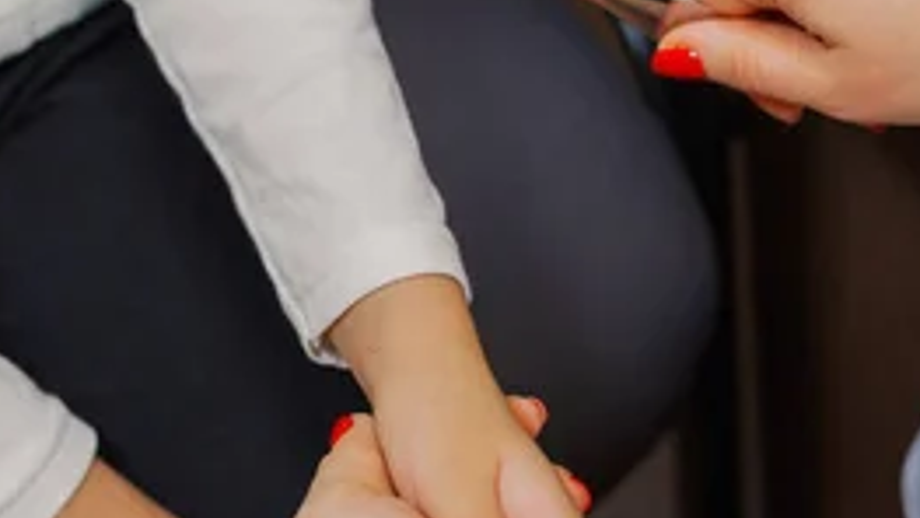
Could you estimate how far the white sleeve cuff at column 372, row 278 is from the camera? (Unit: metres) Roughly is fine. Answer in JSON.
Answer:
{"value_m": 1.4}
